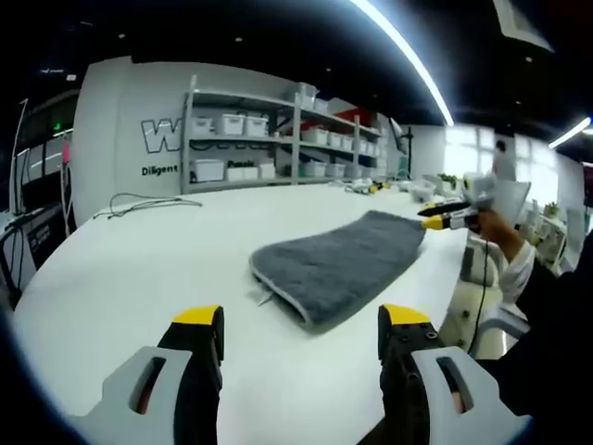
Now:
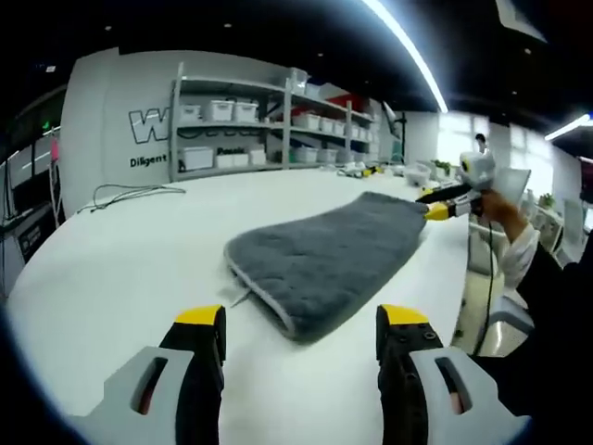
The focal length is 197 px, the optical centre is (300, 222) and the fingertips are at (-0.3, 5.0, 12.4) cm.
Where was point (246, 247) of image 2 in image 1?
[268, 258]
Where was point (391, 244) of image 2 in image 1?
[391, 257]
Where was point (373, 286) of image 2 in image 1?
[374, 290]
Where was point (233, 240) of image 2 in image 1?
[256, 252]
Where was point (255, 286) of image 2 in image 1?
[278, 289]
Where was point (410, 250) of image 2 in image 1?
[408, 262]
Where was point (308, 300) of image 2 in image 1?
[322, 299]
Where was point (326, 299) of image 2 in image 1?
[335, 299]
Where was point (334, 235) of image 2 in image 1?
[342, 249]
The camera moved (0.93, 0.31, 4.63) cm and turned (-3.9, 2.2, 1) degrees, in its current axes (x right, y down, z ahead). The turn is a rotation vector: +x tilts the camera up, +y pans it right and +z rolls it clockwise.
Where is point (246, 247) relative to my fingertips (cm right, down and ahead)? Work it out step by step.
Same point in image 1: (268, 258)
Lens distortion: too large to triangulate
Depth by eye ≈ 22.5 cm
Right of the camera ≈ -6.4 cm
Down from the camera ≈ 2.9 cm
From the fingertips = (right, down, depth) − fingertips = (-6.4, 2.9, 22.5) − (-0.3, 5.0, 12.4) = (-6.1, -2.1, 10.1) cm
Between the fingers? no
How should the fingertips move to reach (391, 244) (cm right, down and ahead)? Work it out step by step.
Same point in image 1: (391, 257)
Lens distortion: too large to triangulate
Depth by eye ≈ 24.4 cm
Right of the camera ≈ 12.3 cm
Down from the camera ≈ 2.9 cm
From the fingertips = (right, down, depth) − fingertips = (12.3, 2.9, 24.4) − (-0.3, 5.0, 12.4) = (12.6, -2.1, 12.0) cm
Between the fingers? no
